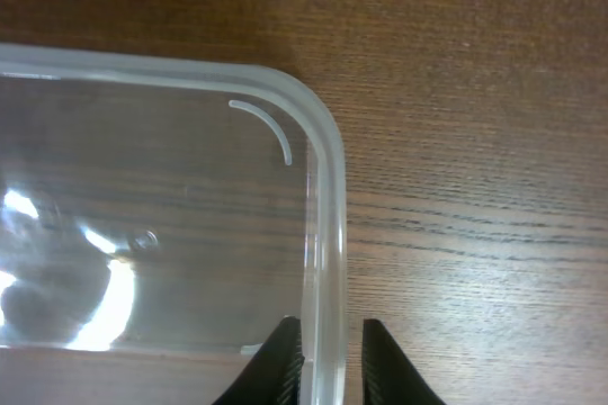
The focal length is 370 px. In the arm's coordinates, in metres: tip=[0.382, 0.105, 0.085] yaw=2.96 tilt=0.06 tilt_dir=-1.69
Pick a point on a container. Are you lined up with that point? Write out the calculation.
Container: pixel (159, 186)
Where the gripper would land: (329, 203)
Gap right in the image ≈ -0.085 m
Gap up in the image ≈ 0.008 m
Image right, in the arm's axes = (cos(yaw), sin(yaw)) = (cos(2.96), sin(2.96)) = (-0.984, 0.181)
Image up, in the arm's axes = (-sin(yaw), cos(yaw)) = (-0.181, -0.984)
Move = gap right × image right + gap up × image up = -0.085 × (-0.984, 0.181) + 0.008 × (-0.181, -0.984) = (0.082, -0.023) m
Target = tip + move = (0.382, 0.105) + (0.082, -0.023) = (0.464, 0.082) m
Distance to move = √(0.082² + (-0.023)²) = 0.085 m
Lined up (within 0.02 m)? 0.085 ≥ 0.02, so no
